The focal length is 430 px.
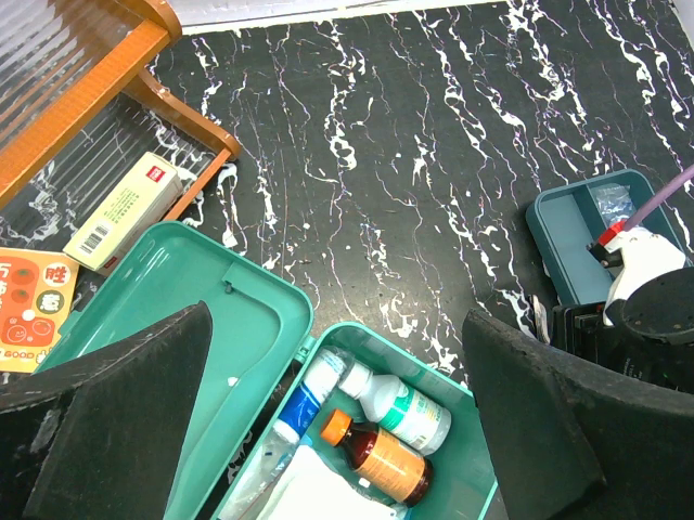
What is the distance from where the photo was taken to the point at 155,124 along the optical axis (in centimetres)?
44.8

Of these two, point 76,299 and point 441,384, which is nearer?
point 441,384

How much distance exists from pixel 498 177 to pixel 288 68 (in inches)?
10.77

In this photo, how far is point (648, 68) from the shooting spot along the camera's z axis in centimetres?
57.0

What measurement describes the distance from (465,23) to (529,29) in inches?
3.55

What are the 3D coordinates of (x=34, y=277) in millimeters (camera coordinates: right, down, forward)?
(-274, 13, 377)

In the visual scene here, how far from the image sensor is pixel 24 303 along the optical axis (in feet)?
1.215

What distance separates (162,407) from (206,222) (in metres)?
0.341

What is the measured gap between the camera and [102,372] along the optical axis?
0.085 m

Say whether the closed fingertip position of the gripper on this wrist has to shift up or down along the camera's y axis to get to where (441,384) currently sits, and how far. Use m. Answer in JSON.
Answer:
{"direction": "down", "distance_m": 0.070}

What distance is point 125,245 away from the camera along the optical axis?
369mm

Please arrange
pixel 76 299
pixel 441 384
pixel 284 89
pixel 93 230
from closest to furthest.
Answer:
1. pixel 441 384
2. pixel 93 230
3. pixel 76 299
4. pixel 284 89

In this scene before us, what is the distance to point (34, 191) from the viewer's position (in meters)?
0.412

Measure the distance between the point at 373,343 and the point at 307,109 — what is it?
289 millimetres

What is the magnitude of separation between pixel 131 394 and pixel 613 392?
9.7 cm

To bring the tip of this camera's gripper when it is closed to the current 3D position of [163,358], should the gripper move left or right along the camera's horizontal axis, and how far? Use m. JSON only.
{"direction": "left", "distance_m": 0.044}

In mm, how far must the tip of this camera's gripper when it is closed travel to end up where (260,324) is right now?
194

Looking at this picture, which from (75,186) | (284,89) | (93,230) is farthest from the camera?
(284,89)

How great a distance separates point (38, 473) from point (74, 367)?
0.088 feet

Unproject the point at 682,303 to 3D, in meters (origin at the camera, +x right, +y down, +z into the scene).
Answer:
(0.192, 0.023, 0.235)

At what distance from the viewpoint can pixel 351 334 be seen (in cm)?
32.8

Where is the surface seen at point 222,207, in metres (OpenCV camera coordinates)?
(-0.120, -0.057, 0.437)

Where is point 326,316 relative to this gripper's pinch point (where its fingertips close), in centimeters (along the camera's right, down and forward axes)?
(-1.0, 3.5, 27.5)

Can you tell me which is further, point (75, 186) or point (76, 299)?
point (75, 186)

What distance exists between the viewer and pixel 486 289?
0.455 m

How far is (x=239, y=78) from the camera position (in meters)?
0.477

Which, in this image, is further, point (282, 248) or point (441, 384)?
point (282, 248)
